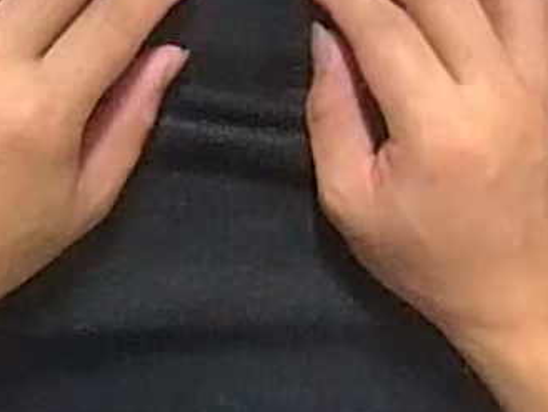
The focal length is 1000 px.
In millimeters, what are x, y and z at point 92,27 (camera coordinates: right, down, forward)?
(-57, -56, 305)

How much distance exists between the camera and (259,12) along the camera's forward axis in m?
0.359

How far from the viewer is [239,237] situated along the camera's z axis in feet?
1.254

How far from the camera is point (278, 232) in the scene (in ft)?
1.259

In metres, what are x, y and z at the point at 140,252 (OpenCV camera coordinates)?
(-0.050, 0.017, 0.374)

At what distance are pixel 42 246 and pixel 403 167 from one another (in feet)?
0.390

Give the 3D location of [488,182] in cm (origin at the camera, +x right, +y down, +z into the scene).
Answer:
(6.7, -0.8, 32.1)

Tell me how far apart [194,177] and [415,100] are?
0.319ft

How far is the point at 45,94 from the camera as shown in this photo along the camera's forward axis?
29.5 centimetres

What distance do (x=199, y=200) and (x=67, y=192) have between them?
7.2 centimetres

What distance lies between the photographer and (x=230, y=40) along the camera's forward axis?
0.360m

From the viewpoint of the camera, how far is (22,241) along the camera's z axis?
0.314m

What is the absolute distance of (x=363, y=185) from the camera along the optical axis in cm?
34.1

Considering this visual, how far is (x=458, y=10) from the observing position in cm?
32.4

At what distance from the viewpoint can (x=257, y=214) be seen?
1.250 feet

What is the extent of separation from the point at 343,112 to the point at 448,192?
4.9 cm

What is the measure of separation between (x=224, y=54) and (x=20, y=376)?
13.7cm
